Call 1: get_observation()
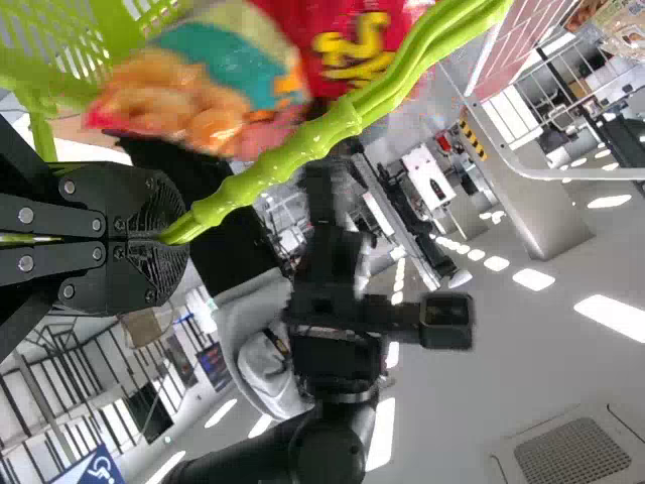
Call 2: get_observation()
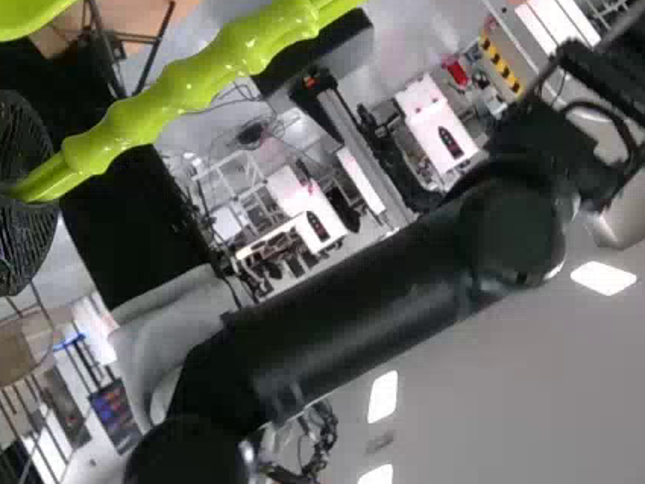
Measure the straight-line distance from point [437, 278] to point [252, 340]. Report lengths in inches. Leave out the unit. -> 5.0
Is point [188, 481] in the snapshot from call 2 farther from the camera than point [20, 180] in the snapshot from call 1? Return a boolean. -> true
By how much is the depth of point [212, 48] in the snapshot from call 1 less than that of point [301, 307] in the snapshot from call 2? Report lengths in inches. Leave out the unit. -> 8.1
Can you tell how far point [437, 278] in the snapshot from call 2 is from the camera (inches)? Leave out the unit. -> 15.9
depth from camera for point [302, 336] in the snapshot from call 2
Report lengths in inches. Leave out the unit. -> 15.6
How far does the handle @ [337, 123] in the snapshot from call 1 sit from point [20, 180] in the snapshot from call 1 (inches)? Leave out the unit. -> 4.6
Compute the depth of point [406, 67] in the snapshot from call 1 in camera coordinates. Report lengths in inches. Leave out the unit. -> 6.4
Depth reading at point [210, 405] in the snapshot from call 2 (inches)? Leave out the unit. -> 15.6
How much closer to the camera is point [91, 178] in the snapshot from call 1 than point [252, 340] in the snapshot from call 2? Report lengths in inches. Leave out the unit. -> 9.8
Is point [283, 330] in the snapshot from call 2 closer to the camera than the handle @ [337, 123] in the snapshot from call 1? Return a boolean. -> false
